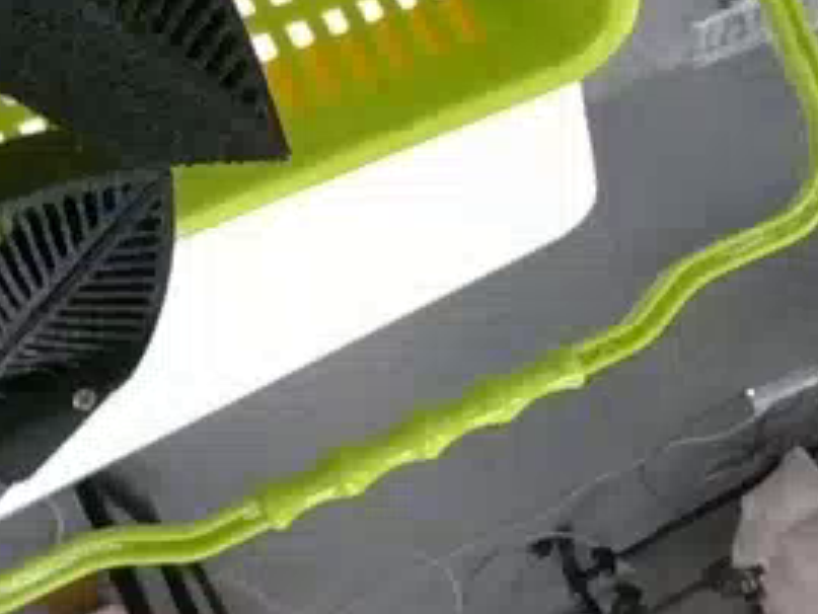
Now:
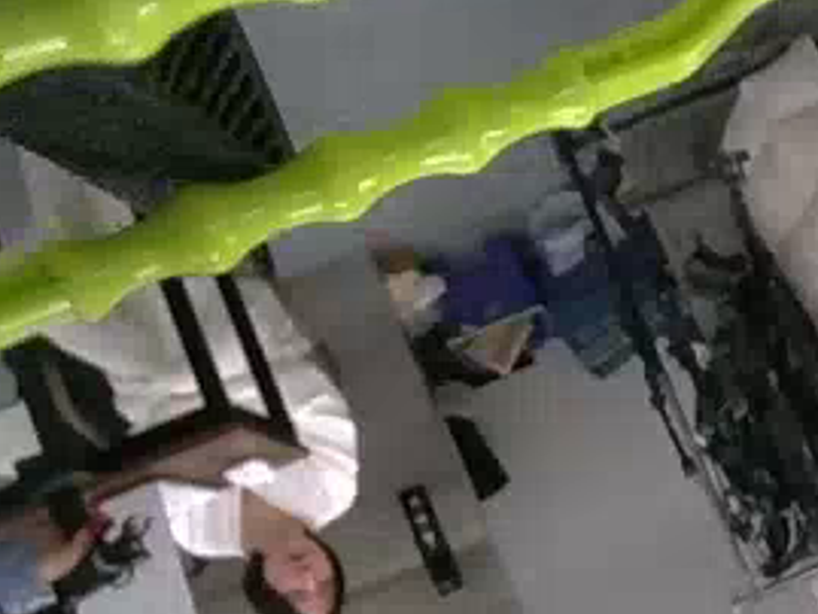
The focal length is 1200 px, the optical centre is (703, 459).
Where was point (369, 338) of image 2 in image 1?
out of view
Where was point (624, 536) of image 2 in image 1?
out of view
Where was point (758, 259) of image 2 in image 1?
out of view
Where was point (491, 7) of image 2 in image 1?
[502, 468]
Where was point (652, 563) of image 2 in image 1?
out of view
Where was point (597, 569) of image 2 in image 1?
out of view
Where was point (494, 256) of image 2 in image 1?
out of view
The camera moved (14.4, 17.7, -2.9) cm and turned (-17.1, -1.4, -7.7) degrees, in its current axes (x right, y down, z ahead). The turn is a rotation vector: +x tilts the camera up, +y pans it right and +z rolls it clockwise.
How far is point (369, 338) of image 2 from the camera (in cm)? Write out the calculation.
In image 1: out of view, so can't triangulate
Estimated depth ≈ 384.5 cm
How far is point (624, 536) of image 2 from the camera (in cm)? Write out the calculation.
In image 1: out of view, so can't triangulate
Estimated depth ≈ 499.3 cm
